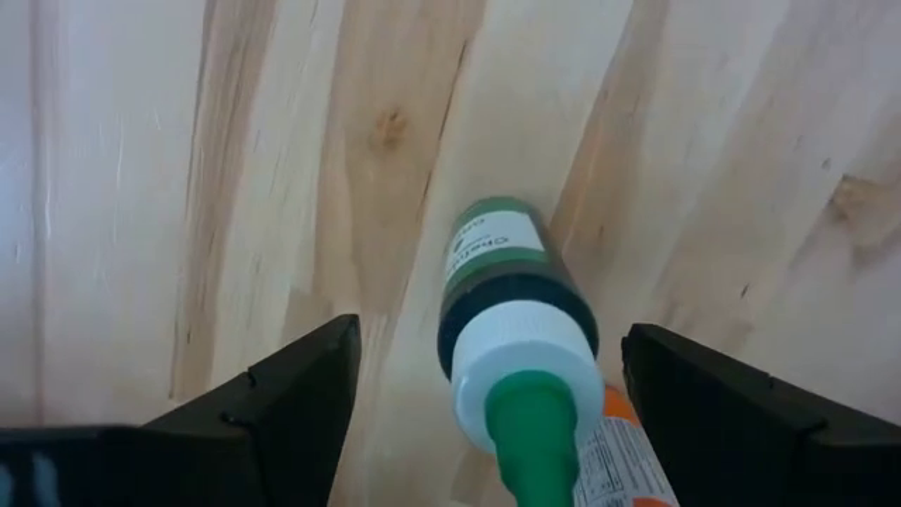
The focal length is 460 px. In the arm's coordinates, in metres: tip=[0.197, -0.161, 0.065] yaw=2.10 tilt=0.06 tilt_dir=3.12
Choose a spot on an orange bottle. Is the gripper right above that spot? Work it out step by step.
Orange bottle: pixel (607, 458)
Spot straight below the gripper: (496, 337)
Error right in the picture ≈ 0.039 m
Error up in the picture ≈ -0.055 m
Picture right, in the arm's axes = (cos(yaw), sin(yaw)) = (cos(2.10), sin(2.10)) = (-0.505, 0.863)
Picture up, in the arm's axes = (-sin(yaw), cos(yaw)) = (-0.863, -0.505)
Move = error right · picture right + error up · picture up = 0.039 · (-0.505, 0.863) + (-0.055) · (-0.863, -0.505) = (0.028, 0.061) m
New position = tip + move = (0.197, -0.161) + (0.028, 0.061) = (0.225, -0.100) m
Distance to move = √(0.028² + 0.061²) = 0.067 m
Lined up (within 0.02 m)? 0.067 ≥ 0.02, so no
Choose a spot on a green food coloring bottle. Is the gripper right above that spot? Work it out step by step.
Green food coloring bottle: pixel (496, 289)
Spot straight below the gripper: (496, 337)
Error right in the picture ≈ -0.002 m
Error up in the picture ≈ 0.018 m
Picture right, in the arm's axes = (cos(yaw), sin(yaw)) = (cos(2.10), sin(2.10)) = (-0.505, 0.863)
Picture up, in the arm's axes = (-sin(yaw), cos(yaw)) = (-0.863, -0.505)
Move = error right · picture right + error up · picture up = -0.002 · (-0.505, 0.863) + 0.018 · (-0.863, -0.505) = (-0.015, -0.011) m
New position = tip + move = (0.197, -0.161) + (-0.015, -0.011) = (0.182, -0.172) m
Distance to move = √((-0.015)² + (-0.011)²) = 0.019 m
Lined up (within 0.02 m)? 0.019 < 0.02, so yes
